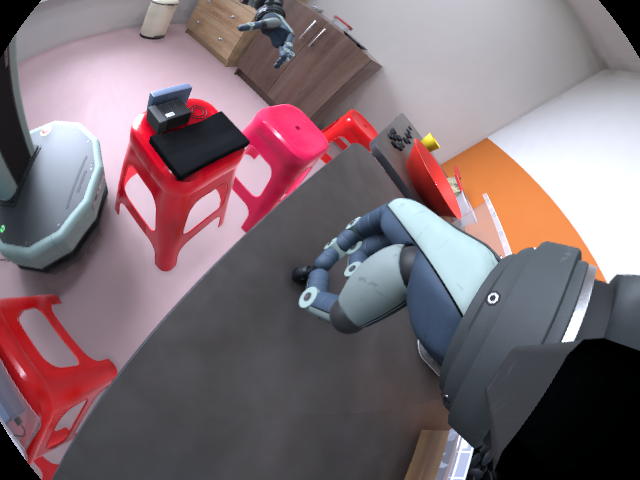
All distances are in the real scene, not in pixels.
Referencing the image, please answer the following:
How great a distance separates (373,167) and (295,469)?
1.263ft

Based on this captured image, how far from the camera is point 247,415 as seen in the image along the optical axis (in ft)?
0.323

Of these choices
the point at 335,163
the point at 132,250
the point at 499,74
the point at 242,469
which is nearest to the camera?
the point at 242,469

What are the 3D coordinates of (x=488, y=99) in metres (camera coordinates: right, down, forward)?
(1.255, -1.047, 1.074)

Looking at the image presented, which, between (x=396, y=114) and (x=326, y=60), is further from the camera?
(x=396, y=114)

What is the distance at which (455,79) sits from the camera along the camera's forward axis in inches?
43.77

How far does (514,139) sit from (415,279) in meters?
1.618

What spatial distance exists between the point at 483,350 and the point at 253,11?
1.987m

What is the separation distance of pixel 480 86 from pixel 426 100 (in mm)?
466

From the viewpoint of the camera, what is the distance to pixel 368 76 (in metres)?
1.326

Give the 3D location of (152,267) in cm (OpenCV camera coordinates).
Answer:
(-62.6, 10.3, 66.0)

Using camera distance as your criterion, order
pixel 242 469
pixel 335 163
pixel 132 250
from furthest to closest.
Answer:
pixel 132 250, pixel 335 163, pixel 242 469

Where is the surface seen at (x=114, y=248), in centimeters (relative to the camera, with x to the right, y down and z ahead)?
(-76.2, 3.2, 57.1)

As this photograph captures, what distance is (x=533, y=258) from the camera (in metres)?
0.034

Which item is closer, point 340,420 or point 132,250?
point 340,420

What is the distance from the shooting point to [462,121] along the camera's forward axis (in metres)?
1.285

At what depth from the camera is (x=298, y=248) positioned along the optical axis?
0.176 metres

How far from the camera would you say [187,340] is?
0.098 metres

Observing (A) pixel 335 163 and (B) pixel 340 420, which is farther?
(A) pixel 335 163

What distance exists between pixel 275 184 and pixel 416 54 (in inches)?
58.71

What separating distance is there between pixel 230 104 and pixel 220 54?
0.653m

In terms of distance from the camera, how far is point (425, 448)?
159mm

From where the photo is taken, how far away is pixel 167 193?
0.432m
